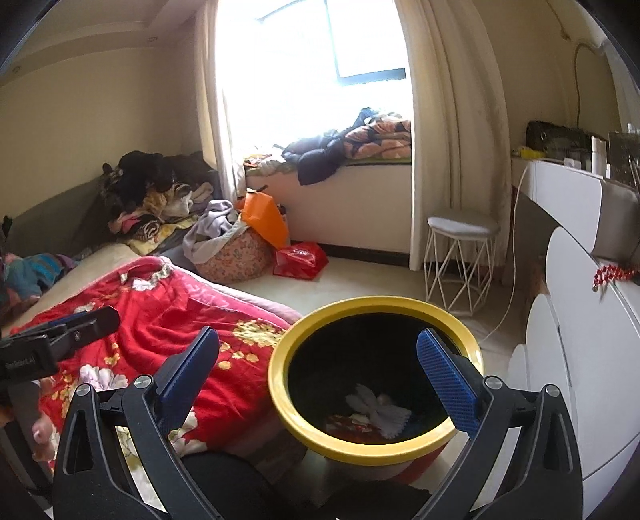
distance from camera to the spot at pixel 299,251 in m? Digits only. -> 1.66
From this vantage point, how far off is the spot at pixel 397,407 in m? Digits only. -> 0.34
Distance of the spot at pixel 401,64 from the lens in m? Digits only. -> 1.46
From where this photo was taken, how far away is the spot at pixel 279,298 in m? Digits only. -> 1.40
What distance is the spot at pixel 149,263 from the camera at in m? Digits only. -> 0.73
